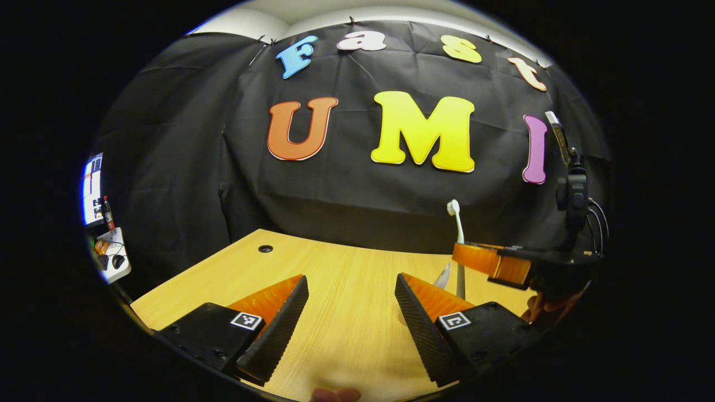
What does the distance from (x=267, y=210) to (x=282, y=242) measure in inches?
6.96

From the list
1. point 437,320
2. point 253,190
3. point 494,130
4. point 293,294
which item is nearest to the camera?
point 437,320

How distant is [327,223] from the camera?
0.637 m

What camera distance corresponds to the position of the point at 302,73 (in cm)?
54.8

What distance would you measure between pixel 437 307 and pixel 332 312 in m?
0.298

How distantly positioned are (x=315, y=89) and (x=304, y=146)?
28.6 cm

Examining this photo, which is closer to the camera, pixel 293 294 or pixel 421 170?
pixel 293 294

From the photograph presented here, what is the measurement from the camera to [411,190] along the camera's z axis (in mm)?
568

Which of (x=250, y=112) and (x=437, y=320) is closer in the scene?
(x=437, y=320)

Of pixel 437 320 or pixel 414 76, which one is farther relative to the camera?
pixel 414 76

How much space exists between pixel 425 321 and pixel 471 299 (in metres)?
0.410

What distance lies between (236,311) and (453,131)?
26.61 inches

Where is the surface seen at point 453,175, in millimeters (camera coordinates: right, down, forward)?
(325, -104, 527)

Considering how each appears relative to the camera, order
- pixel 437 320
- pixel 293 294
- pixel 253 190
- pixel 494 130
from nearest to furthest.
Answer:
pixel 437 320, pixel 293 294, pixel 494 130, pixel 253 190

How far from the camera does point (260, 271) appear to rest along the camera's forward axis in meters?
0.388

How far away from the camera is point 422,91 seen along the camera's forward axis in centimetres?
48.0

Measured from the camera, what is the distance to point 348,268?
46.8 centimetres

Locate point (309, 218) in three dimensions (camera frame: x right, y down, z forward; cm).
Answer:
(-18.1, 6.7, 64.2)

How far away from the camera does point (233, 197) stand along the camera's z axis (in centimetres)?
60.8

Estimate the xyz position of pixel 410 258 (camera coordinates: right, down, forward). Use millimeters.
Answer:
(178, 212, 543)

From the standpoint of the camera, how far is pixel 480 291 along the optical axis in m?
0.343

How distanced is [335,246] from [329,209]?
152 millimetres

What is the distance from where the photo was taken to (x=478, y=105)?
435mm
